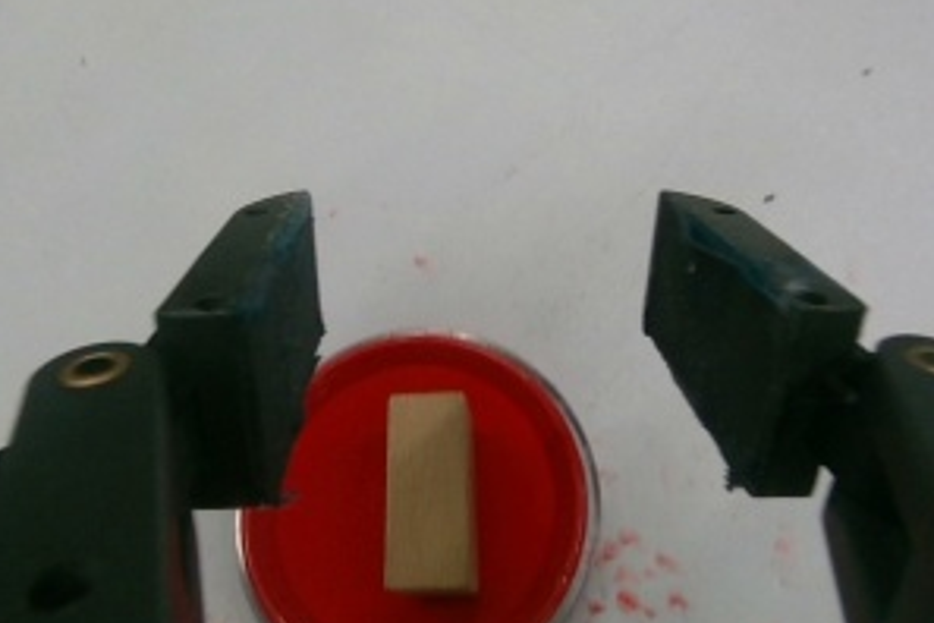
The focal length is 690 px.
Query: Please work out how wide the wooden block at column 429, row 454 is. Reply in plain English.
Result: About 18 mm, judging by the image.
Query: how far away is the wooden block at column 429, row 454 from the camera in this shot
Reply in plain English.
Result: Somewhere near 145 mm.
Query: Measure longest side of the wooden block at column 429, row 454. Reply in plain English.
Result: I'd guess 40 mm.
